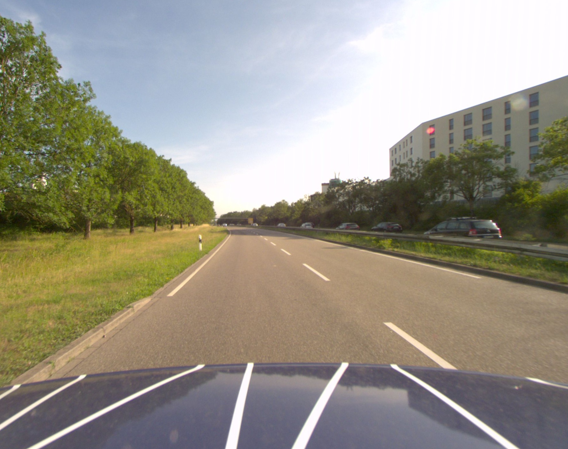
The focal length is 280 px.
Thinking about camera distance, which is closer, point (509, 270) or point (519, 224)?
point (509, 270)

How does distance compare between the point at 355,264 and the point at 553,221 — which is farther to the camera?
the point at 553,221

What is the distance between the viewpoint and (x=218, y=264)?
11267mm

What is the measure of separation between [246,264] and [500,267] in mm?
8087

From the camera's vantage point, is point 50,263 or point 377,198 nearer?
point 50,263

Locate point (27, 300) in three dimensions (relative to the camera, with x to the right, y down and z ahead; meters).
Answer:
(-5.95, 1.76, 5.78)

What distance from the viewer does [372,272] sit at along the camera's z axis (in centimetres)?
922

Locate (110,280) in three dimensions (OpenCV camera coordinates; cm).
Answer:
(-531, 170, 793)

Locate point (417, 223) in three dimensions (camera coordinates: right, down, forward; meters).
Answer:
(16.75, -0.09, 38.40)

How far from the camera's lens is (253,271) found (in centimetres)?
962

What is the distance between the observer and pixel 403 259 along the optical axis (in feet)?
38.6

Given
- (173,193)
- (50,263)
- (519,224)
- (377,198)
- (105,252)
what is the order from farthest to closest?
(377,198) > (173,193) > (519,224) > (105,252) > (50,263)

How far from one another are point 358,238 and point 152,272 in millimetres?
15693

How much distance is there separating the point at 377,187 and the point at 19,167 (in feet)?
161

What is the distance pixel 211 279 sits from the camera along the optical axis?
8.33 metres

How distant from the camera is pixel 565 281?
723cm

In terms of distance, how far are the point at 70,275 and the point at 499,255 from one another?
46.6 ft

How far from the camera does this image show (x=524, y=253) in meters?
8.92

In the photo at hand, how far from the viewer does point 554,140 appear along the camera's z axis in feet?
77.7

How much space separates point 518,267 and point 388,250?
530 cm

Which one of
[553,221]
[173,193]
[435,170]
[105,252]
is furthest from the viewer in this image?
[173,193]

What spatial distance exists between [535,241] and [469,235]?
27.0 ft

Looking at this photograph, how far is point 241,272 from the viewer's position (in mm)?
9548
